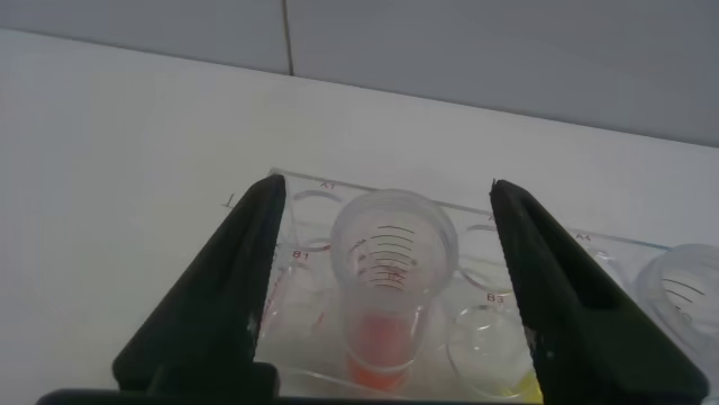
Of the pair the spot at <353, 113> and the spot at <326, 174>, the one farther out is the spot at <353, 113>.
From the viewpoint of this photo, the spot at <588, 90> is 0.290 m away.
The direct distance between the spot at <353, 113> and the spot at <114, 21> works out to 0.247 m.
